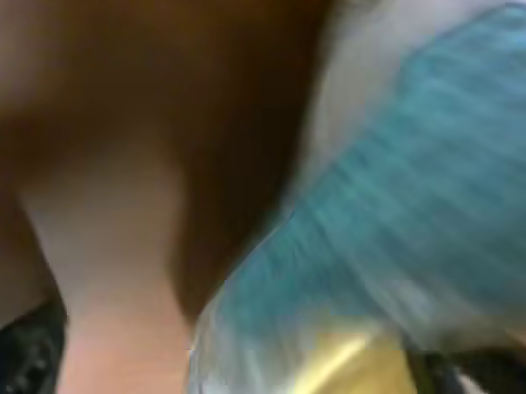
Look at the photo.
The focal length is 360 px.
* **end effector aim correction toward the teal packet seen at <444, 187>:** Right by 4.9 cm and up by 4.1 cm
